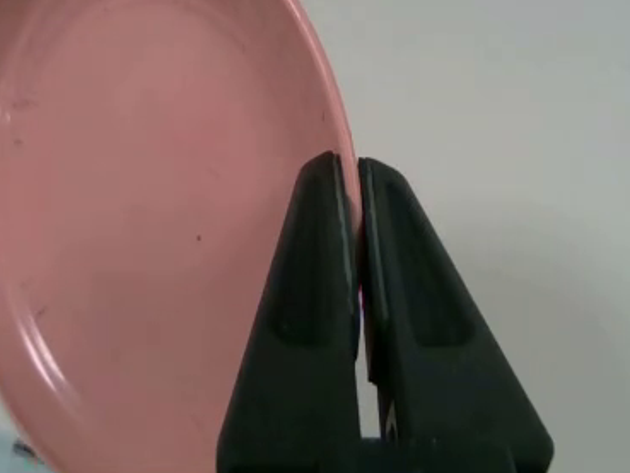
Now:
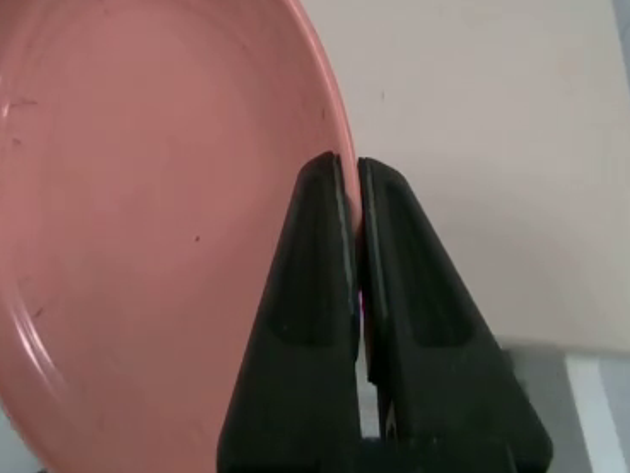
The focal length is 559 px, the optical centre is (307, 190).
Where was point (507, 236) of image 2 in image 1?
[603, 449]
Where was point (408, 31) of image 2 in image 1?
[497, 170]
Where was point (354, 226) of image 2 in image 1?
on the gripper
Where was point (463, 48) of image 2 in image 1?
[558, 197]
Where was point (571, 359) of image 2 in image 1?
out of view
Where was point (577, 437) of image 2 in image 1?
out of view
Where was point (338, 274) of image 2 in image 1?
on the gripper
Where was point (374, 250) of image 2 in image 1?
on the gripper
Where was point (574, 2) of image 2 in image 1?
out of view
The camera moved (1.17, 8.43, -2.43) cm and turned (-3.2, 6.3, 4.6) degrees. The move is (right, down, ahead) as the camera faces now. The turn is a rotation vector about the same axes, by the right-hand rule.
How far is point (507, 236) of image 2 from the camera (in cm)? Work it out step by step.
Same point in image 1: (603, 449)
Lens distortion: small
With the camera's turn undone = (603, 449) rotated by (3.2, -6.3, -4.6) degrees = (540, 380)
Disparity in y = 380 - 236 = 144 px
Pixels from centre = 380 - 190 = 190 px
Depth = (focal length * move down - pixels from centre * move ahead) / disparity = (559 * 8.43 - 190 * (-2.43)) / 144 = (4712.37 - (-461.7)) / 144 = 5174.07 / 144 = 35.9 cm
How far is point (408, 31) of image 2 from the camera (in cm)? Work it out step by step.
Same point in image 1: (497, 170)
Lens distortion: small
With the camera's turn undone = (497, 170) rotated by (3.2, -6.3, -4.6) degrees = (428, 127)
Disparity in y = 127 - 31 = 96 px
Pixels from centre = 127 - 190 = -63 px
Depth = (focal length * move down - pixels from centre * move ahead) / disparity = (559 * 8.43 - (-63) * (-2.43)) / 96 = (4712.37 - 153.09) / 96 = 4559.28 / 96 = 47.5 cm
